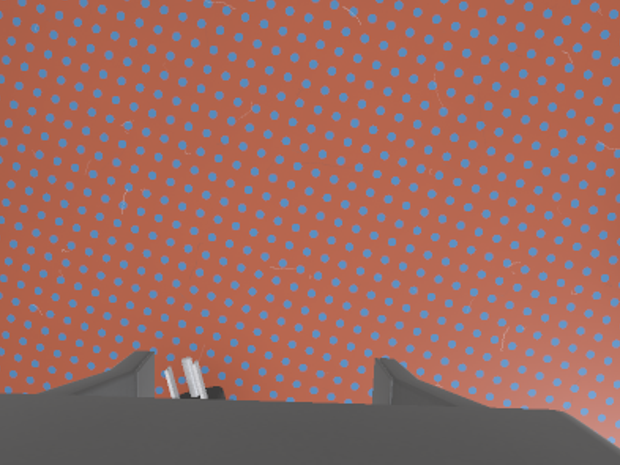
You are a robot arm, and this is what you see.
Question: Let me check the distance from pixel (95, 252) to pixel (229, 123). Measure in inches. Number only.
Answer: 3.5

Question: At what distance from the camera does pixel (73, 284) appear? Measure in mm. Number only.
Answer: 234

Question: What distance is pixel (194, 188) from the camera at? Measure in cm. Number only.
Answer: 23.5

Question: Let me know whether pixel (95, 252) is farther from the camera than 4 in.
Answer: Yes.

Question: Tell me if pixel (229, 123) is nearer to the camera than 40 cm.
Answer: Yes.

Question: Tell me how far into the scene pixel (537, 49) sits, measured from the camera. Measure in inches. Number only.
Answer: 9.4

